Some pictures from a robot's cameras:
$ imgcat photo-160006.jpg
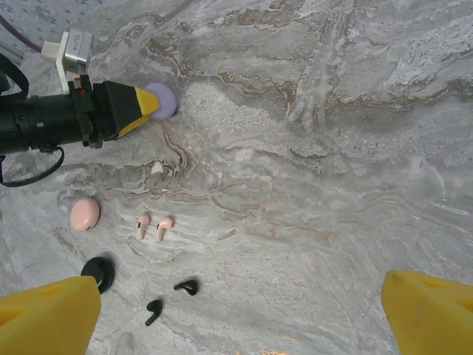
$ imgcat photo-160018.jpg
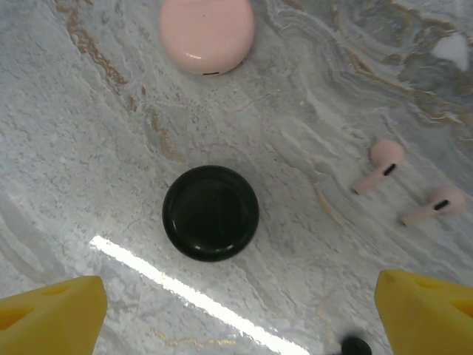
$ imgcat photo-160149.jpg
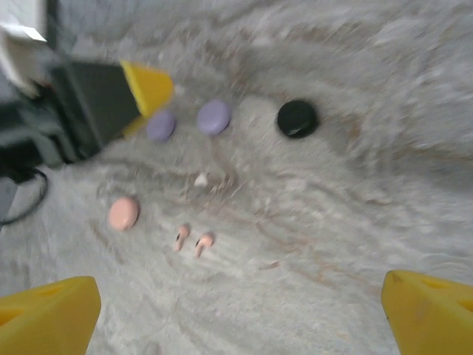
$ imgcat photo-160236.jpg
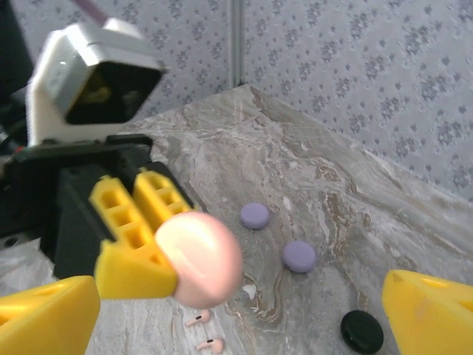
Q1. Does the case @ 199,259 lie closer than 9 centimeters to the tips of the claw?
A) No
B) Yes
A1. B) Yes

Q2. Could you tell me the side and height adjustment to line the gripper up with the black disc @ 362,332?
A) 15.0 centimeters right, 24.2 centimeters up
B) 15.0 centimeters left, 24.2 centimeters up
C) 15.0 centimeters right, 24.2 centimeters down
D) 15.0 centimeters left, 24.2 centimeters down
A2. C) 15.0 centimeters right, 24.2 centimeters down

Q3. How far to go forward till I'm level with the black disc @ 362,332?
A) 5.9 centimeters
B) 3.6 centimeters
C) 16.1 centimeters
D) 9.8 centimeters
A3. C) 16.1 centimeters

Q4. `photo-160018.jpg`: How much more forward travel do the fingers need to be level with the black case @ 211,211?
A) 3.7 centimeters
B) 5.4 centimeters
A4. B) 5.4 centimeters

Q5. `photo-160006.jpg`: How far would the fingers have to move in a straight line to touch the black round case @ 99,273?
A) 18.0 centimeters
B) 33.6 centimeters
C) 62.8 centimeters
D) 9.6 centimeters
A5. B) 33.6 centimeters

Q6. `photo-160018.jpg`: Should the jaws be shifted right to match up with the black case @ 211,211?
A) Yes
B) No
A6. B) No

